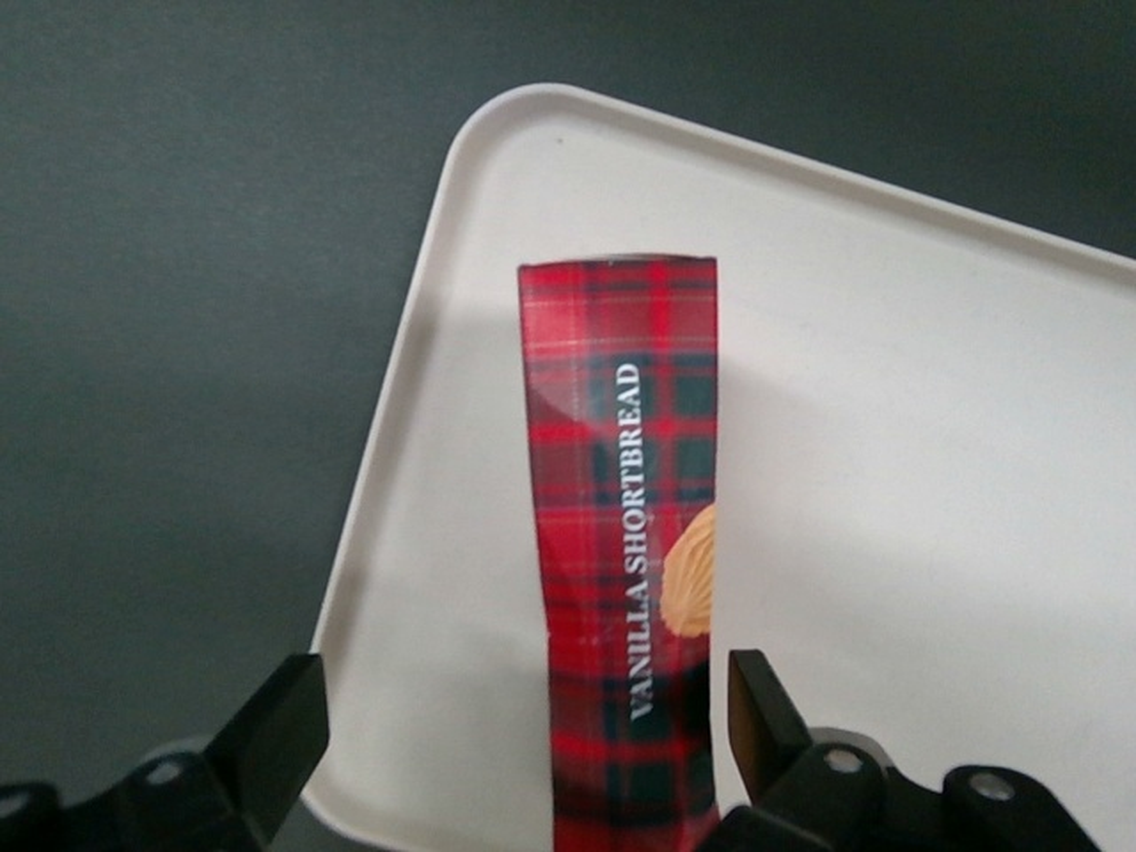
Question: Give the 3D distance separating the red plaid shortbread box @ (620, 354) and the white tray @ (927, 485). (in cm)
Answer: 16.1 centimetres.

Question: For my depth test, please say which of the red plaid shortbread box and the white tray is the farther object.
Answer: The white tray.

